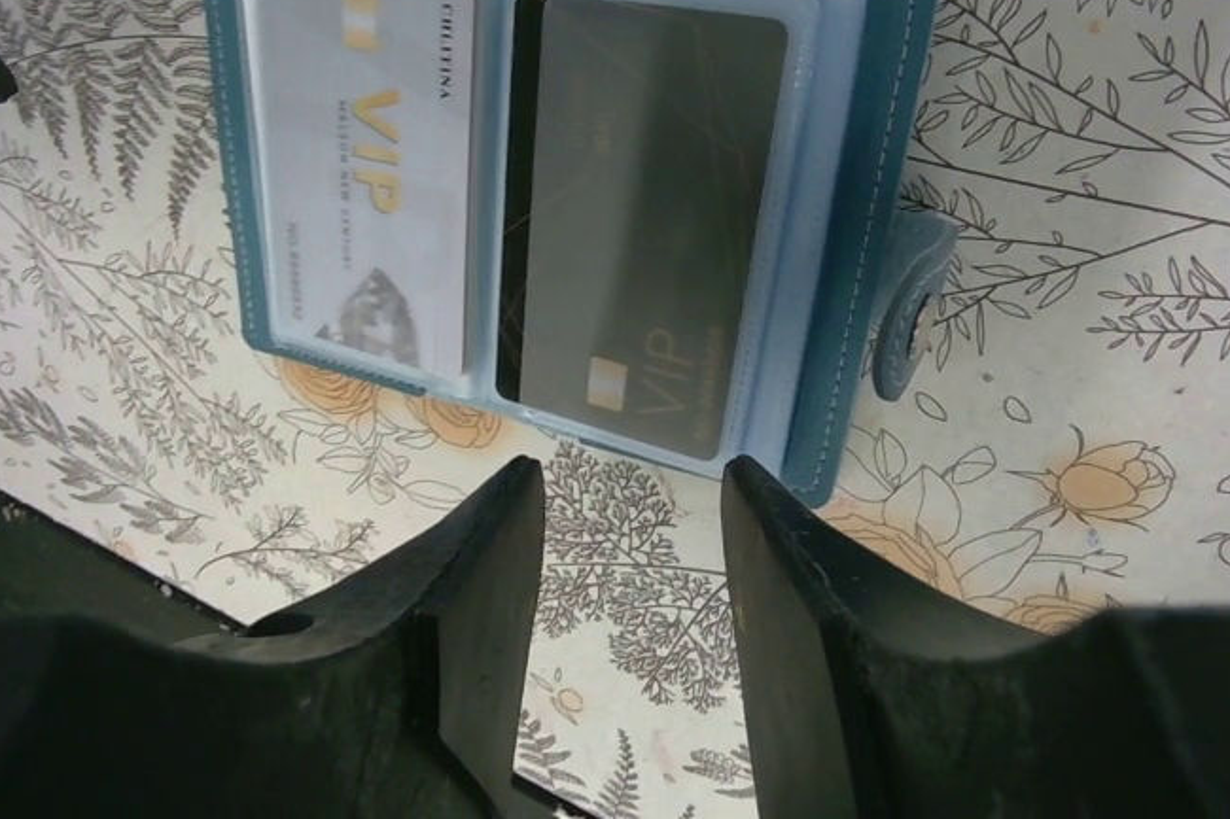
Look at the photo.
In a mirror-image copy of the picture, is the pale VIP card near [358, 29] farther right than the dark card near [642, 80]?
Yes.
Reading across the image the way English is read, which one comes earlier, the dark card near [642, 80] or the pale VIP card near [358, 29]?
The pale VIP card.
